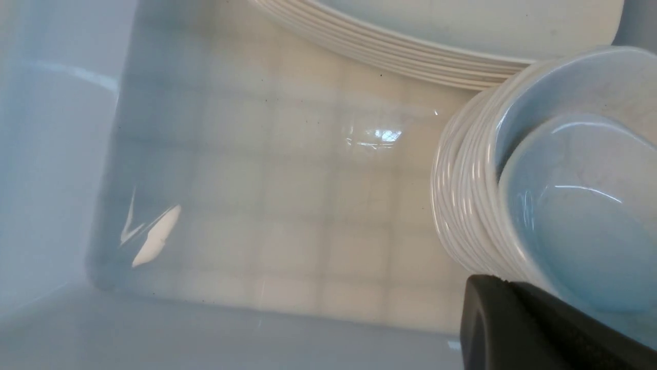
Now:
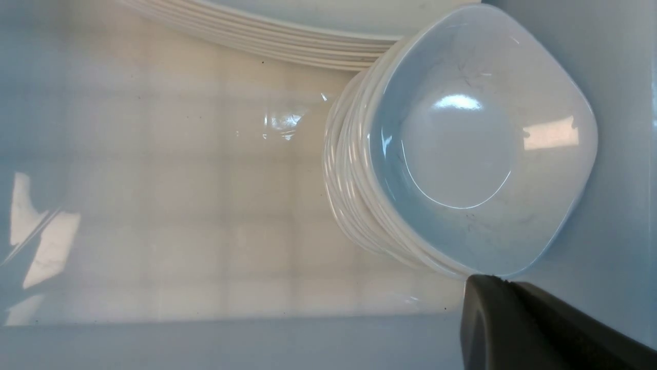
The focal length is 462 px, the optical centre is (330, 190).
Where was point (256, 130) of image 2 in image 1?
[367, 140]
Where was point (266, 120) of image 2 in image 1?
[377, 131]
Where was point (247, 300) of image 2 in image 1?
[340, 302]
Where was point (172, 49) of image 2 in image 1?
[300, 56]
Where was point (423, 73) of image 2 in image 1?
[555, 99]
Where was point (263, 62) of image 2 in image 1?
[380, 75]
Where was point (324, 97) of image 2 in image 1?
[436, 113]
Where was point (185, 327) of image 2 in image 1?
[281, 319]
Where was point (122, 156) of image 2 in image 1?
[244, 152]
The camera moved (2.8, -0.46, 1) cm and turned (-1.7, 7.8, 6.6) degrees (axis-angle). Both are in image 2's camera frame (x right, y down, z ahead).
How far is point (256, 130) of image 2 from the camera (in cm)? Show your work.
Same point in image 1: (367, 140)
Lens distortion: small
Without the rotation = (367, 140) rotated by (1.7, -7.8, -6.6) degrees = (297, 126)
Shift in x = 297 - 256 = 41 px
Pixels from centre = 297 - 330 = -33 px
Depth = (focal length * move right - pixels from centre * move ahead) / shift = (462 * 2.8 - (-33) * 1) / 41 = (1293.6 - (-33)) / 41 = 1326.6 / 41 = 32.4 cm
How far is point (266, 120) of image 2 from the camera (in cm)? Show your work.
Same point in image 1: (377, 131)
Lens distortion: small
Without the rotation = (377, 131) rotated by (1.7, -7.8, -6.6) degrees = (306, 116)
Shift in x = 306 - 266 = 40 px
Pixels from centre = 306 - 330 = -24 px
Depth = (focal length * move right - pixels from centre * move ahead) / shift = (462 * 2.8 - (-24) * 1) / 40 = (1293.6 - (-24)) / 40 = 1317.6 / 40 = 32.9 cm
